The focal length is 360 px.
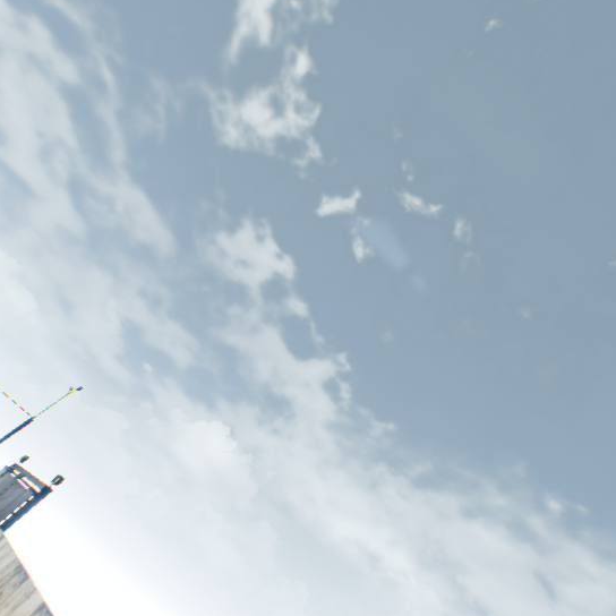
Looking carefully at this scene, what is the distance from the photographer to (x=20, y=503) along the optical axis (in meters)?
20.6

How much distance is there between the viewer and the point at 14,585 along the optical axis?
13.6 m

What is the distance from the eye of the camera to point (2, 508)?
2148cm

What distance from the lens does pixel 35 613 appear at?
11679mm

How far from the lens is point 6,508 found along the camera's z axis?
21.0 m

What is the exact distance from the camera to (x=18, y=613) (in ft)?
39.7
